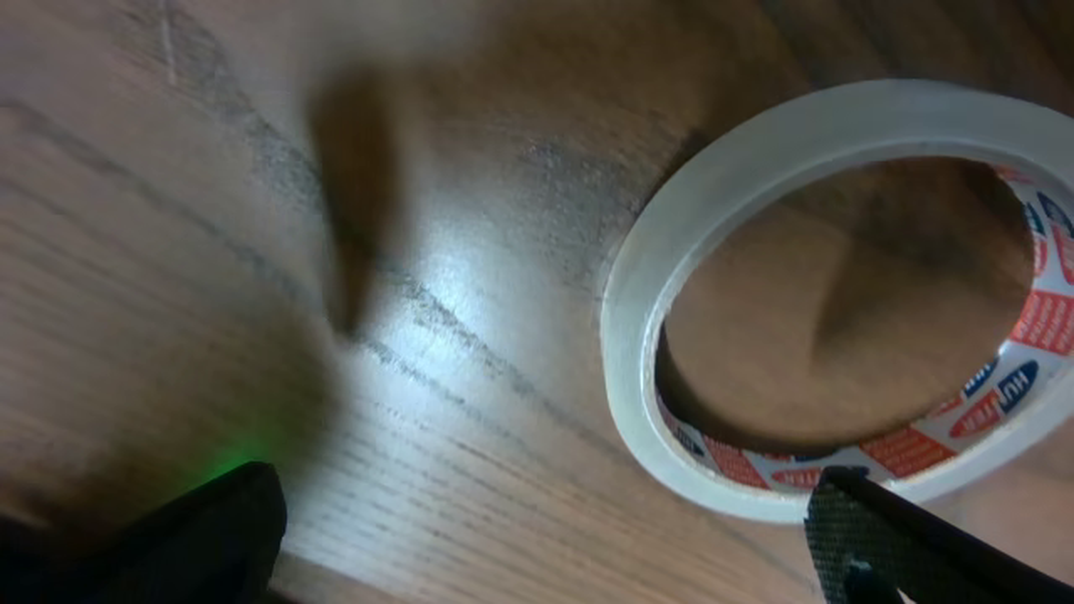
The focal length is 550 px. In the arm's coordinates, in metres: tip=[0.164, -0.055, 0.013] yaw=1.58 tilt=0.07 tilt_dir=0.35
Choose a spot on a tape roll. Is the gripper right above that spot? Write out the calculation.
Tape roll: pixel (866, 123)
Where the gripper would land: (534, 392)
Offset right in the image: about 0.050 m
Offset up in the image: about 0.060 m
Image right, in the arm's axes = (cos(yaw), sin(yaw)) = (cos(1.58), sin(1.58)) = (-0.009, 1.000)
Image up, in the arm's axes = (-sin(yaw), cos(yaw)) = (-1.000, -0.009)
Move = offset right * image right + offset up * image up = 0.050 * (-0.009, 1.000) + 0.060 * (-1.000, -0.009) = (-0.060, 0.049) m
New position = tip + move = (0.164, -0.055) + (-0.060, 0.049) = (0.104, -0.006) m
Distance to move = sqrt((-0.060)^2 + 0.049^2) = 0.077 m
Lined up (within 0.02 m)? 0.077 >= 0.02, so no
